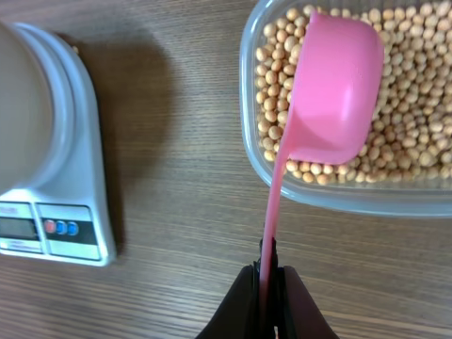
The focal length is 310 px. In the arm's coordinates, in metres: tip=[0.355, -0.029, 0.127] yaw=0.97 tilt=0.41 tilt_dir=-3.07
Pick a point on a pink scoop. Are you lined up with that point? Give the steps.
Pink scoop: at (340, 65)
Going straight down, the gripper lands at: (268, 281)
Offset right in the picture ≈ 0.019 m
Offset up in the picture ≈ 0.073 m
Picture right, in the arm's axes = (cos(yaw), sin(yaw)) = (cos(0.97), sin(0.97)) = (0.565, 0.825)
Picture up, in the arm's axes = (-sin(yaw), cos(yaw)) = (-0.825, 0.565)
Move = offset right · picture right + offset up · picture up = 0.019 · (0.565, 0.825) + 0.073 · (-0.825, 0.565) = (-0.049, 0.057) m
Target = tip + move = (0.355, -0.029) + (-0.049, 0.057) = (0.306, 0.028) m
Distance to move = √((-0.049)² + 0.057²) = 0.075 m
Lined up (within 0.02 m)? 0.075 ≥ 0.02, so no
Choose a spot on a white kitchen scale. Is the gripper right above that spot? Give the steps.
White kitchen scale: at (47, 217)
Going straight down, the gripper lands at: (268, 281)
Offset right in the picture ≈ -0.252 m
Offset up in the picture ≈ -0.034 m, after correcting for the viewing angle (in raw pixels, the point is above the landing spot)
Picture right, in the arm's axes = (cos(yaw), sin(yaw)) = (cos(0.97), sin(0.97)) = (0.565, 0.825)
Picture up, in the arm's axes = (-sin(yaw), cos(yaw)) = (-0.825, 0.565)
Move = offset right · picture right + offset up · picture up = -0.252 · (0.565, 0.825) + (-0.034) · (-0.825, 0.565) = (-0.114, -0.227) m
Target = tip + move = (0.355, -0.029) + (-0.114, -0.227) = (0.241, -0.256) m
Distance to move = √((-0.114)² + (-0.227)²) = 0.254 m
Lined up (within 0.02 m)? 0.254 ≥ 0.02, so no
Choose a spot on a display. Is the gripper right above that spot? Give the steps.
Display: at (9, 227)
Going straight down, the gripper lands at: (268, 281)
Offset right in the picture ≈ -0.307 m
Offset up in the picture ≈ -0.049 m, after correcting for the viewing angle (in raw pixels, the point is above the landing spot)
Picture right, in the arm's axes = (cos(yaw), sin(yaw)) = (cos(0.97), sin(0.97)) = (0.565, 0.825)
Picture up, in the arm's axes = (-sin(yaw), cos(yaw)) = (-0.825, 0.565)
Move = offset right · picture right + offset up · picture up = -0.307 · (0.565, 0.825) + (-0.049) · (-0.825, 0.565) = (-0.133, -0.281) m
Target = tip + move = (0.355, -0.029) + (-0.133, -0.281) = (0.222, -0.310) m
Distance to move = √((-0.133)² + (-0.281)²) = 0.311 m
Lined up (within 0.02 m)? 0.311 ≥ 0.02, so no
